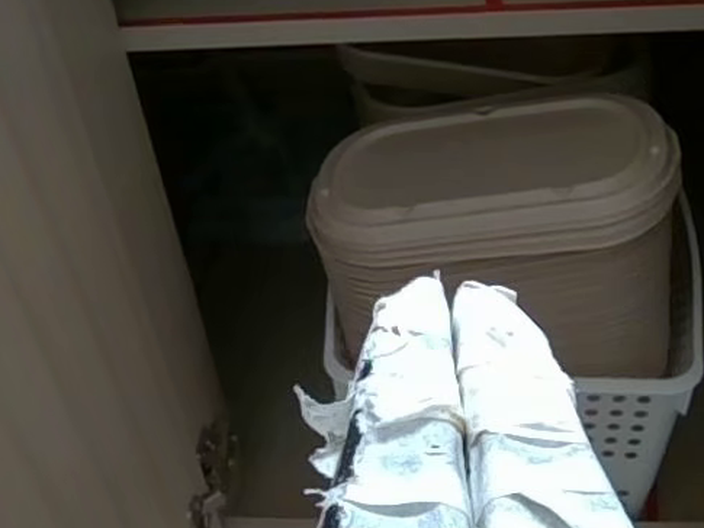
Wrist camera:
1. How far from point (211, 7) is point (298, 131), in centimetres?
50.3cm or so.
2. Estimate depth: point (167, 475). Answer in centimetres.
Roughly 61.1cm.
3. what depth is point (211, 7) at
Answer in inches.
22.7in from the camera.
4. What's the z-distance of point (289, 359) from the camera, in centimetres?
Its depth is about 89.3cm.
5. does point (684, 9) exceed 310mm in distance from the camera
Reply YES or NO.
YES
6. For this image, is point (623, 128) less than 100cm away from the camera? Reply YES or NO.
YES
